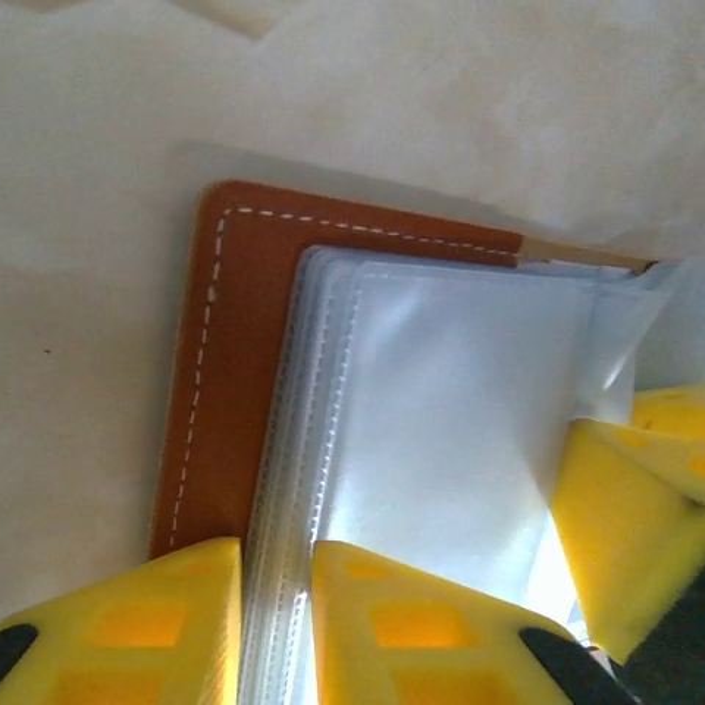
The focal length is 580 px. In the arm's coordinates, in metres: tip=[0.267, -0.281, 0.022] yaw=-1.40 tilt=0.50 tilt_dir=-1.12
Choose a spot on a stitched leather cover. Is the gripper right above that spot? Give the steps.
Stitched leather cover: pixel (231, 338)
Going straight down, the gripper lands at: (277, 568)
Error right in the picture: about -0.006 m
Error up in the picture: about 0.040 m
Picture right, in the arm's axes = (cos(yaw), sin(yaw)) = (cos(-1.40), sin(-1.40)) = (0.170, -0.985)
Picture up, in the arm's axes = (-sin(yaw), cos(yaw)) = (0.985, 0.170)
Move = error right * picture right + error up * picture up = -0.006 * (0.170, -0.985) + 0.040 * (0.985, 0.170) = (0.038, 0.013) m
Target = tip + move = (0.267, -0.281) + (0.038, 0.013) = (0.305, -0.268) m
Length of the move = sqrt(0.038^2 + 0.013^2) = 0.040 m
Lined up (within 0.02 m)? 0.040 >= 0.02, so no
